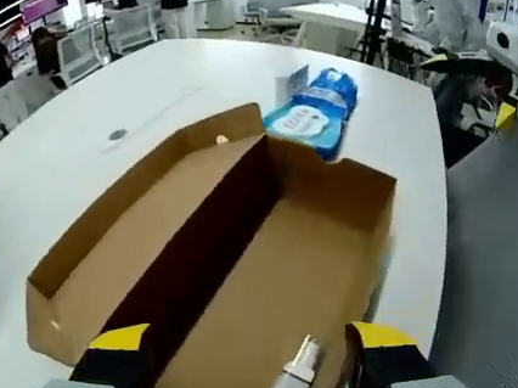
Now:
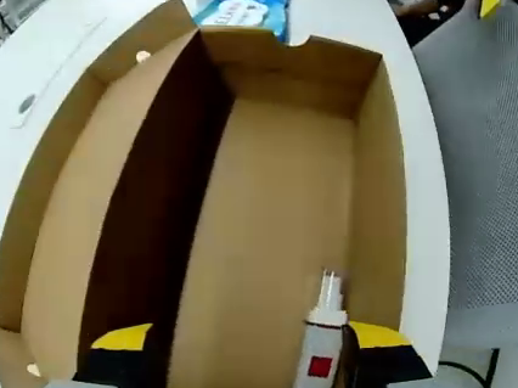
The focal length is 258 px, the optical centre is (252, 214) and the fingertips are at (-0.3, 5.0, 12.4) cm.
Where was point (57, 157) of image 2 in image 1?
[133, 193]
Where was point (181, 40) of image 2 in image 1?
[251, 140]
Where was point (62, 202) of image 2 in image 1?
[124, 228]
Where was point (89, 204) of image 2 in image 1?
[146, 239]
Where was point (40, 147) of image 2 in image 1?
[121, 181]
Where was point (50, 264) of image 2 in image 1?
[103, 265]
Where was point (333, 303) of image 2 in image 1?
[307, 362]
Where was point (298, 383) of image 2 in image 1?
out of view
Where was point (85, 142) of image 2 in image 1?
[158, 191]
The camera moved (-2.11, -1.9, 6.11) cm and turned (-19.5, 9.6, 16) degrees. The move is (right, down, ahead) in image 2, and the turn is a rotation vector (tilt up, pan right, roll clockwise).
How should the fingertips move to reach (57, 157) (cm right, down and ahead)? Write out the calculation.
In image 1: (133, 193)
Lens distortion: too large to triangulate
Estimated depth ~ 20.5 cm
Right of the camera ~ -20.1 cm
Down from the camera ~ -5.8 cm
From the fingertips = (right, down, depth) - fingertips = (-20.1, -5.8, 20.5) - (-0.3, 5.0, 12.4) = (-19.8, -10.8, 8.1) cm
Would closing now pinch that exact spot? no
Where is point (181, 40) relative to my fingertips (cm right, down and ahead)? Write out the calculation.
In image 1: (251, 140)
Lens distortion: too large to triangulate
Estimated depth ~ 16.8 cm
Right of the camera ~ -5.7 cm
Down from the camera ~ -14.0 cm
From the fingertips = (right, down, depth) - fingertips = (-5.7, -14.0, 16.8) - (-0.3, 5.0, 12.4) = (-5.4, -19.0, 4.4) cm
Would closing now pinch that exact spot? no
